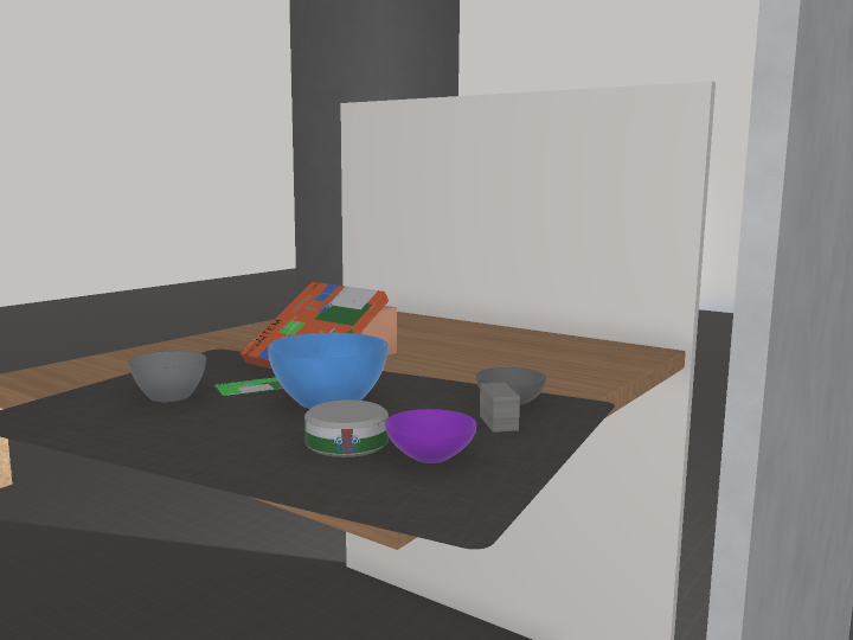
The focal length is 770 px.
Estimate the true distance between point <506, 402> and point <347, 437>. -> 18 cm
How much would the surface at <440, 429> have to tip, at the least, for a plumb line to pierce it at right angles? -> 50°
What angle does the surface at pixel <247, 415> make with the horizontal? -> 0°
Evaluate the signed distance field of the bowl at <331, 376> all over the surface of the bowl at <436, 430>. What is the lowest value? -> 11 cm
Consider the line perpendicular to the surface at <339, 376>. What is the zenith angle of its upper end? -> 74°
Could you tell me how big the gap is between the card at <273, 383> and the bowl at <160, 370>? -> 3 cm
